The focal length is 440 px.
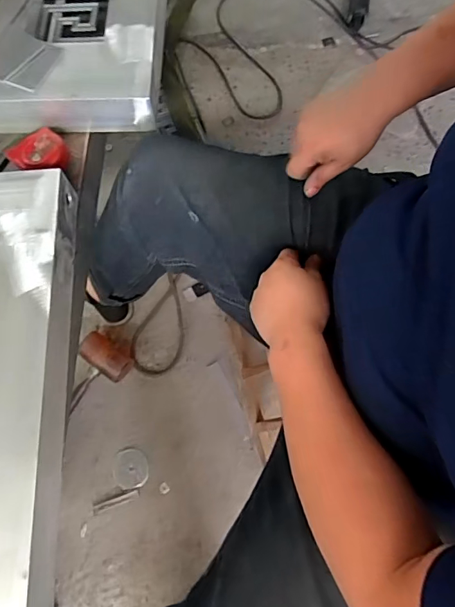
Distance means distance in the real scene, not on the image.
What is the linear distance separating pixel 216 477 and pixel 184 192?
0.619 m

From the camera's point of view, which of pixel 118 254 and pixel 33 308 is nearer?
pixel 33 308

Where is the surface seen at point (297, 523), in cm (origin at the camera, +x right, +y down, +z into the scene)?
(6.5, 20.9, 45.9)

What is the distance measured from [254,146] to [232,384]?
24.52 inches

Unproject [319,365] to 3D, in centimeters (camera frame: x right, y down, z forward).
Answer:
(8.3, 5.4, 41.9)

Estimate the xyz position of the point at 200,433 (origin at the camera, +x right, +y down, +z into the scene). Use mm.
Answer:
(-61, 260, 938)

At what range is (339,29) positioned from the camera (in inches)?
49.73

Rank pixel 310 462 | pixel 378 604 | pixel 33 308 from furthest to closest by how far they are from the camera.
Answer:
1. pixel 33 308
2. pixel 310 462
3. pixel 378 604

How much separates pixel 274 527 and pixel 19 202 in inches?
17.68

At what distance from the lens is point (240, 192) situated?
1.719ft

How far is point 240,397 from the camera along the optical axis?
0.910 m

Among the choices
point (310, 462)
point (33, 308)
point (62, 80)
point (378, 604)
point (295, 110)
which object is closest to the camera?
point (378, 604)

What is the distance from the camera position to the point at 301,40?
1.278 metres

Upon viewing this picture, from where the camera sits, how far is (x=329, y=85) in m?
1.186

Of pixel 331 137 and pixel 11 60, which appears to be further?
pixel 11 60

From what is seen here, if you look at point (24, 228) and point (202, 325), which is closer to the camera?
point (24, 228)

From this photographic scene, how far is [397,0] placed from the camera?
1.290m

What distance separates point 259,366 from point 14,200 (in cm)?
55.4

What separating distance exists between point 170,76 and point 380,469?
3.754ft

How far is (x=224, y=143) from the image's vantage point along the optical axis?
1142mm

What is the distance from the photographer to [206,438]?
935 mm

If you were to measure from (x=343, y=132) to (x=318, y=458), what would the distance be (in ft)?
1.078

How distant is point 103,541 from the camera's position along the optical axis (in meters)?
0.869
